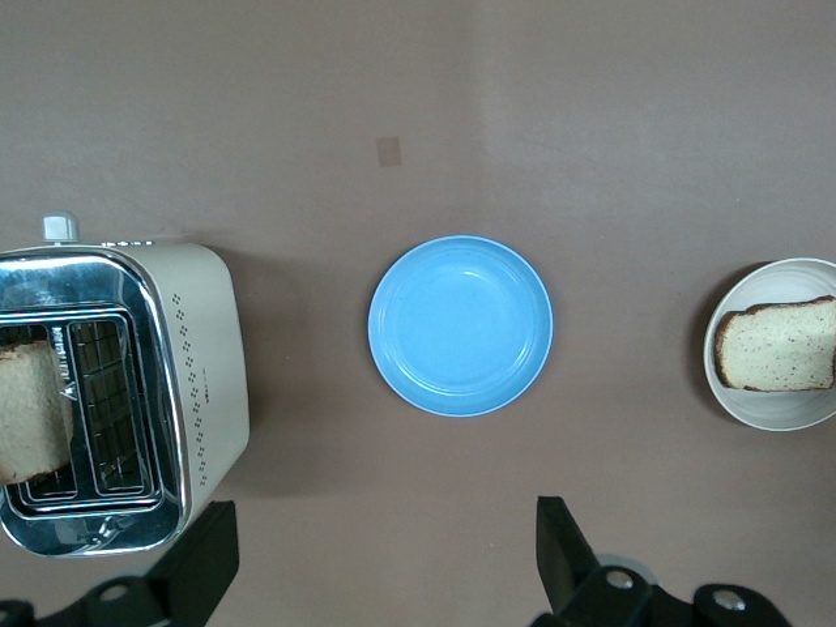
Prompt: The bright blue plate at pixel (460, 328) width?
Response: 199 mm.

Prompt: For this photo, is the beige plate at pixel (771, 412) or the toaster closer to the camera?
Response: The toaster.

